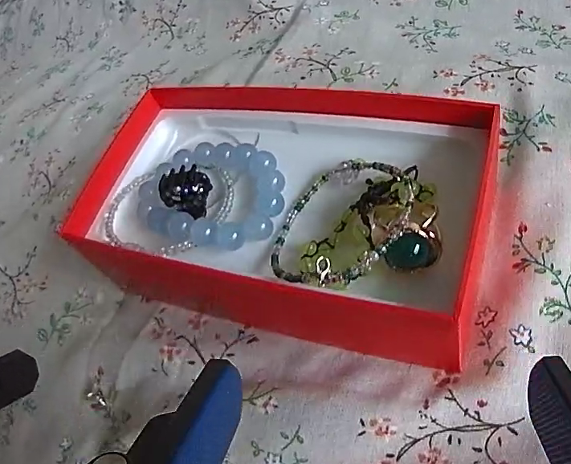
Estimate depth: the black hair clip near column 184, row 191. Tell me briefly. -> Depth: 21.0cm.
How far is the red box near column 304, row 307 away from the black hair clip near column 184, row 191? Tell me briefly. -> I'd say 7.8cm.
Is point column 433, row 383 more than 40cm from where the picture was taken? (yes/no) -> No.
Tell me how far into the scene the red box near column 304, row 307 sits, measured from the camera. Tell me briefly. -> Roughly 16.9cm from the viewpoint.
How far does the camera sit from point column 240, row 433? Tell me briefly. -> Approximately 18.9cm.
